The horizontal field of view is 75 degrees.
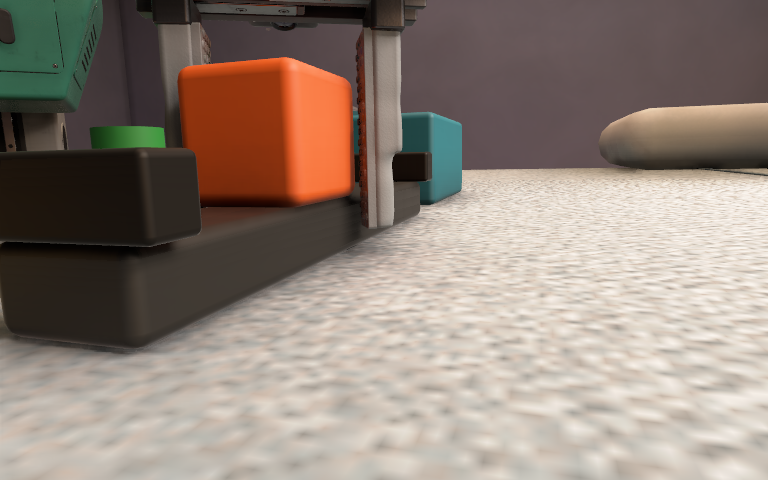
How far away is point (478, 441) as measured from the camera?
6.6cm

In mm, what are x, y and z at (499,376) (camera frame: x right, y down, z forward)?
(20, 23, 86)

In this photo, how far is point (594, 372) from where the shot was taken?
0.283 ft

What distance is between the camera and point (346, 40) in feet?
8.161

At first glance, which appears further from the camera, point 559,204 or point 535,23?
point 535,23

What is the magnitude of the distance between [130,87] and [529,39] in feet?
7.278

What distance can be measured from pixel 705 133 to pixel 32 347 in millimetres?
1065

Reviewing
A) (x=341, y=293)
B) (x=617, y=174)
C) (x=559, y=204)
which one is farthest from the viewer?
(x=617, y=174)

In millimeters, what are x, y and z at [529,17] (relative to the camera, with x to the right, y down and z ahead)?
(643, -984, 2225)

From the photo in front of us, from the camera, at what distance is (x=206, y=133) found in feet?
0.526

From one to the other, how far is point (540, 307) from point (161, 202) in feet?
0.290

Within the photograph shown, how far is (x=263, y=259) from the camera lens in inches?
5.52

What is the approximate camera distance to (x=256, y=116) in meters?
0.154

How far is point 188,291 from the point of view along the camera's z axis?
111 millimetres

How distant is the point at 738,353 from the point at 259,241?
11.1 centimetres

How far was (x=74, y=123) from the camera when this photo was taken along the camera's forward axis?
2596 millimetres

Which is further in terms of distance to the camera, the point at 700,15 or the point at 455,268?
the point at 700,15

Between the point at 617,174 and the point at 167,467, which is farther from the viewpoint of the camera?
the point at 617,174

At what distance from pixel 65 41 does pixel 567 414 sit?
0.623 metres

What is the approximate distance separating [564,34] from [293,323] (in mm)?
2411

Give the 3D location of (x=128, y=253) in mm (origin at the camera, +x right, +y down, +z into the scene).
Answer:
(-49, 3, 97)

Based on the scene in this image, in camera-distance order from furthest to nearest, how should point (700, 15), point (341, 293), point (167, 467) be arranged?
1. point (700, 15)
2. point (341, 293)
3. point (167, 467)

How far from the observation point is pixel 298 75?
152 mm
